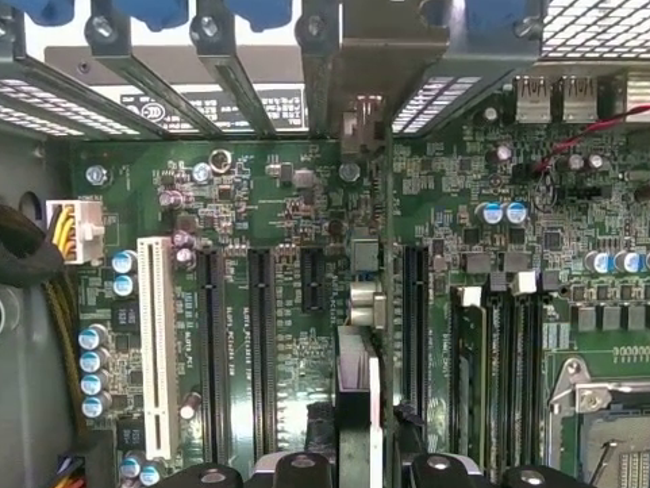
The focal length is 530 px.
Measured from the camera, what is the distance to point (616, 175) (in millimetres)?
216

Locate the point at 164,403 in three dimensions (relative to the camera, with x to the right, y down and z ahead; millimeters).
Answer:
(-63, 62, 207)

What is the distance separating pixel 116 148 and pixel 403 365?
5.72 inches

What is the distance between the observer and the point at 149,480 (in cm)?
21.4

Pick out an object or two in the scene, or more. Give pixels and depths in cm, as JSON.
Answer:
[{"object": "gpu", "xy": [358, 467], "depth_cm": 12.6}, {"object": "green motherboard", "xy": [257, 195], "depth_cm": 21.6}]

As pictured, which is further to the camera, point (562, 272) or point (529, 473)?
point (562, 272)

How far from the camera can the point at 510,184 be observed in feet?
0.71

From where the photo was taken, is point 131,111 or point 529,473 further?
point 131,111

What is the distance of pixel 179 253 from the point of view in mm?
208

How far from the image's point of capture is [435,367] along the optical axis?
0.22m

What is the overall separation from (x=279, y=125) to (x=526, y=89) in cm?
9.3

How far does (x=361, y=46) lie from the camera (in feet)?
0.35

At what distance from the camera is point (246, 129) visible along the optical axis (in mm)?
204

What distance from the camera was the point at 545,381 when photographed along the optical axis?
22.0cm

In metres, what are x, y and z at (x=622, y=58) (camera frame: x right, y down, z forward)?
(0.100, -0.062, 0.176)

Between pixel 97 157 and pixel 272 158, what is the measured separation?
0.07 metres

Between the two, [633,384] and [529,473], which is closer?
[529,473]

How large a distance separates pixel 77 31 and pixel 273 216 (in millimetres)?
118
